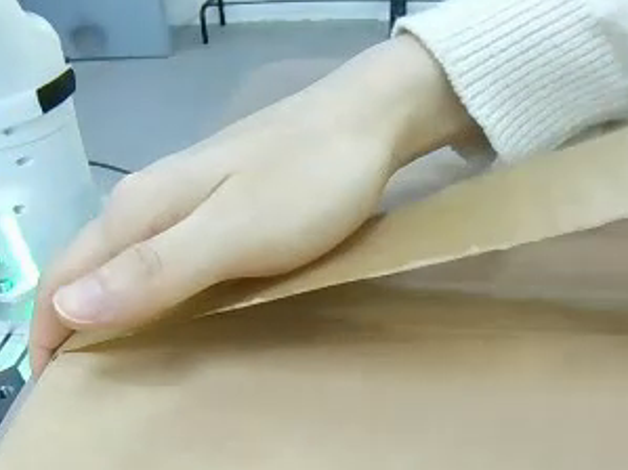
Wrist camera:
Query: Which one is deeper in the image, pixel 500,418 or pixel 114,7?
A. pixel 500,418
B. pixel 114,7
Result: B
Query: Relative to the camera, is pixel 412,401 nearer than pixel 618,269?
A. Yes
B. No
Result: A
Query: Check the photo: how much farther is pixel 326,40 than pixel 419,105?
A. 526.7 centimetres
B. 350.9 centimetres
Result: B
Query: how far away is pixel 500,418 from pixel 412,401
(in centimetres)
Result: 2.5 centimetres
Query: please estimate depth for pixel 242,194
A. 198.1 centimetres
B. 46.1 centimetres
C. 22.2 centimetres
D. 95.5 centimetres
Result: C
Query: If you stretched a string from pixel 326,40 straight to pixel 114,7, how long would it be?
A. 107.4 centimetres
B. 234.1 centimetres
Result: A
